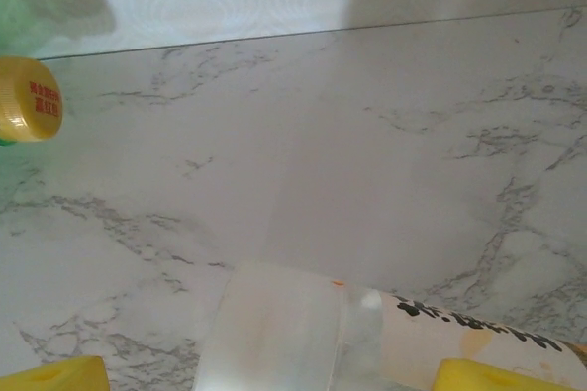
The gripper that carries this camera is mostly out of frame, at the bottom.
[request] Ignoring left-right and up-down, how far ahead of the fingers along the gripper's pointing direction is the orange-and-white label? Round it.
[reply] ~0.01 meters
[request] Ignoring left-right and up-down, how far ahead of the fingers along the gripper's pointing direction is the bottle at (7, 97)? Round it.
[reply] ~0.07 meters
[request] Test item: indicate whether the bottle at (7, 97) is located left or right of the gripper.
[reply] Left
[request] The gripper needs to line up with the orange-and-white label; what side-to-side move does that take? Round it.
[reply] 0.04 meters right
